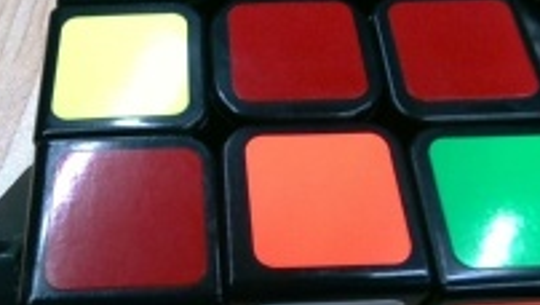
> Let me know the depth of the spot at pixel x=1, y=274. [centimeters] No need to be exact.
approx. 6 centimeters
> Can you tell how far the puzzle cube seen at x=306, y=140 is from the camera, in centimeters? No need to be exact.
approx. 6 centimeters
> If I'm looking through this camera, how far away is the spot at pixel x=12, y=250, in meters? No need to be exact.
approx. 0.07 meters
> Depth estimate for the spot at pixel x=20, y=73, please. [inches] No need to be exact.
approx. 5 inches
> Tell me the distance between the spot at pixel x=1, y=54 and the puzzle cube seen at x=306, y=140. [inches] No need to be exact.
approx. 4 inches
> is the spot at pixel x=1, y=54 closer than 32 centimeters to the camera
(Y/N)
Y
